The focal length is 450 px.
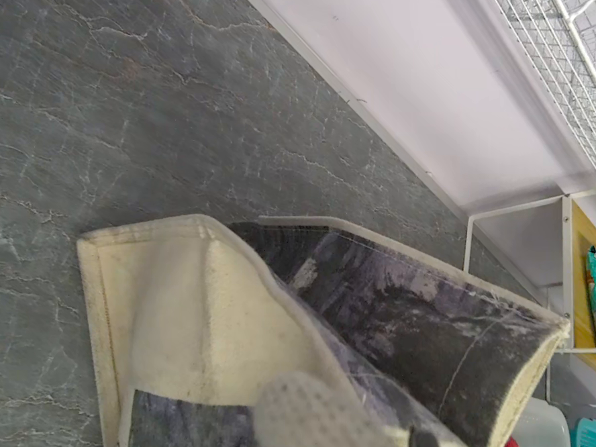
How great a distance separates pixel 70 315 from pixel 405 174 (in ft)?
1.382

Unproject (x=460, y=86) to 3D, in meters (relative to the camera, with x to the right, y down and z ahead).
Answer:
(0.203, -0.159, 0.529)

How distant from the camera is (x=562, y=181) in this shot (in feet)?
1.939

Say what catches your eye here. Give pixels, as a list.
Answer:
- grocery bag [172,313]

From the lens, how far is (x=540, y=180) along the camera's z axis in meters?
0.607

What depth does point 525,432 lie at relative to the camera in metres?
0.580

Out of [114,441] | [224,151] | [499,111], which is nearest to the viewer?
[114,441]

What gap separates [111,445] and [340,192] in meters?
0.313

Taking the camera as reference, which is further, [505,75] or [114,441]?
[505,75]

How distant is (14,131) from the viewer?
357mm

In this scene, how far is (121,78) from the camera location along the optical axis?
0.407 m

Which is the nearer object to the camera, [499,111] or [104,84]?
[104,84]

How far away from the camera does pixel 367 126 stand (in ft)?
1.920

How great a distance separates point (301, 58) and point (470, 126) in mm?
236

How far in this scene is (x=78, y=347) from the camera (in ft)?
1.163

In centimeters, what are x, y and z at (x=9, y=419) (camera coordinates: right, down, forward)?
(-17.7, 11.5, 32.7)

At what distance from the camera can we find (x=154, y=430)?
0.813 ft

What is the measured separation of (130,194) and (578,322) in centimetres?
50.8
